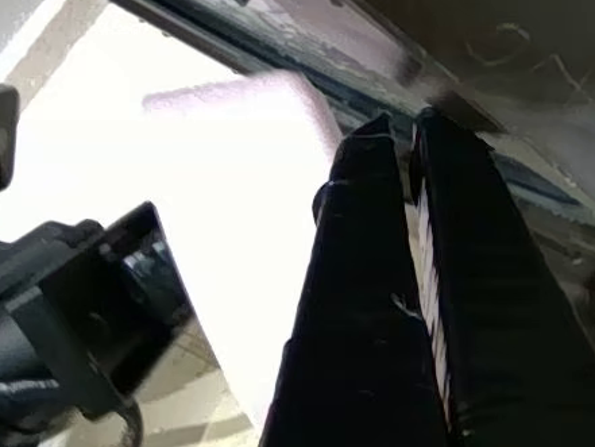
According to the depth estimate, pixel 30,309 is 293 mm from the camera.
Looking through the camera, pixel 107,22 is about 777 mm away.
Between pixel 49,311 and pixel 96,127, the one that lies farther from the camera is pixel 96,127.
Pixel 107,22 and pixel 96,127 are 111 mm apart.
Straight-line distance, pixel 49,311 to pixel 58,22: 551 mm.
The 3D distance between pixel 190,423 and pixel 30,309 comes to 183 mm.
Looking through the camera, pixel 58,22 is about 783 mm away.
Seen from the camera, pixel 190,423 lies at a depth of 457 mm.
